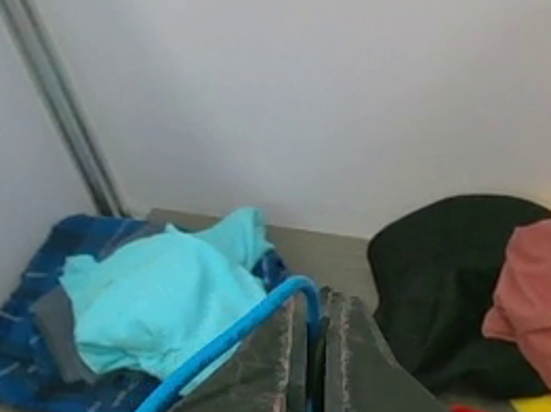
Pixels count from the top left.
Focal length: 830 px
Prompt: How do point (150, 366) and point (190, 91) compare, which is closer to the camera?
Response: Point (150, 366) is closer.

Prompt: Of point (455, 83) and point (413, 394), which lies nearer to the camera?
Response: The closer one is point (413, 394).

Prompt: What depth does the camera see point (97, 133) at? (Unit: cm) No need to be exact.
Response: Depth: 103 cm.

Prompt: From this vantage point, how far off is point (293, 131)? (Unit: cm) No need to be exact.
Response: 88 cm.

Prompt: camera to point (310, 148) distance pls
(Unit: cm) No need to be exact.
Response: Somewhere near 88 cm.

